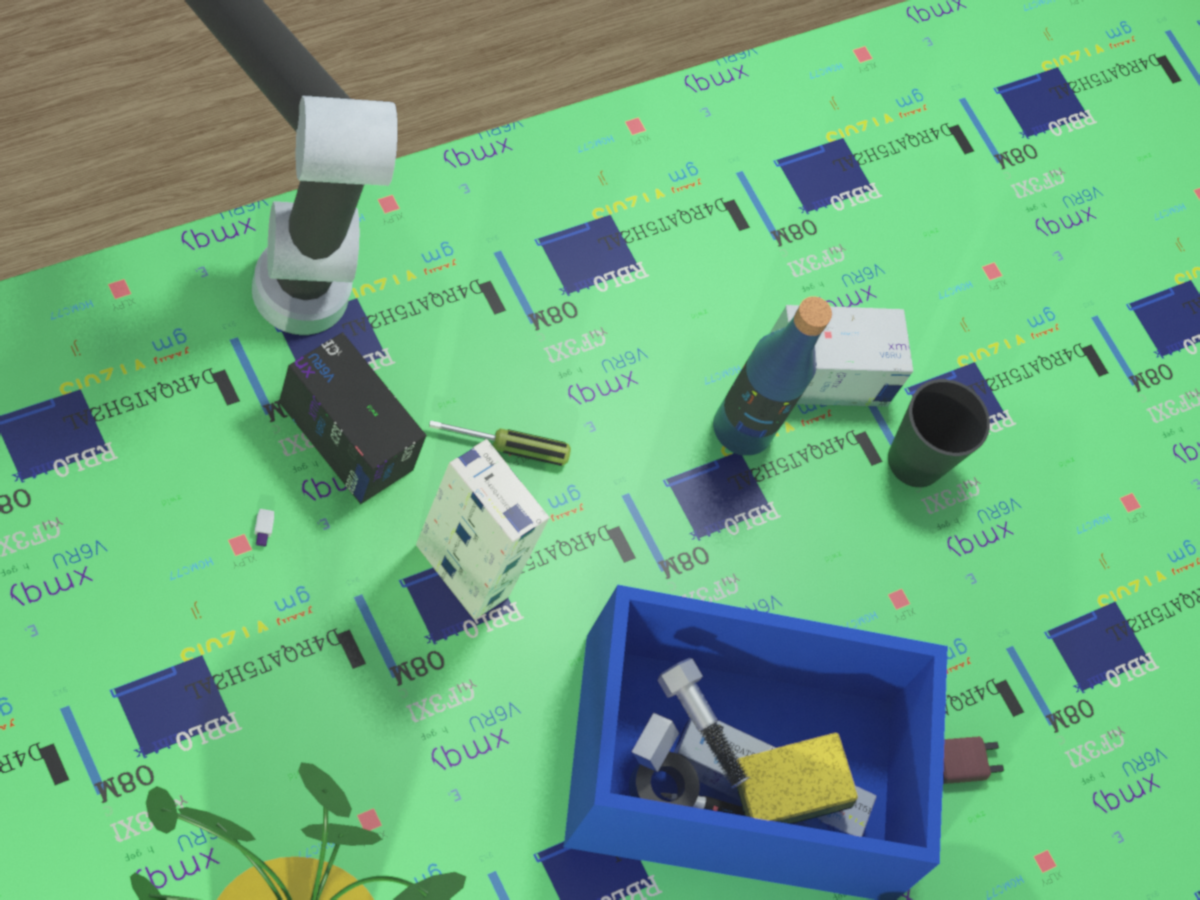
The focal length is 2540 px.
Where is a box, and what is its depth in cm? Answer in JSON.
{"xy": [481, 529], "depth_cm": 215.3}
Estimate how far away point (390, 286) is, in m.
2.40
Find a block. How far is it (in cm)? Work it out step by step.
Location: (655, 742)
Edges: (643, 764), (667, 720)
Apparent size = √((667 - 643)² + (764 - 720)²) = 50 px
Real size ≈ 4.3 cm
Distance = focal length · real size / apparent size = 2540 · 4.3 / 50 = 218.4 cm
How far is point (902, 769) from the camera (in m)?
2.25
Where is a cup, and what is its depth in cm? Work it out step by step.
Location: (937, 432)
Edges: (893, 473), (974, 392)
Apparent size = √((974 - 893)² + (473 - 392)²) = 115 px
Real size ≈ 10.9 cm
Distance = focal length · real size / apparent size = 2540 · 10.9 / 115 = 240.7 cm
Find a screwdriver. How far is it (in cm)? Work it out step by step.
Location: (518, 443)
Edges: (429, 423), (569, 455)
Apparent size = √((569 - 429)² + (455 - 423)²) = 144 px
Real size ≈ 13.2 cm
Distance = focal length · real size / apparent size = 2540 · 13.2 / 144 = 232.8 cm
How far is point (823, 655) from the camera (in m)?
2.25
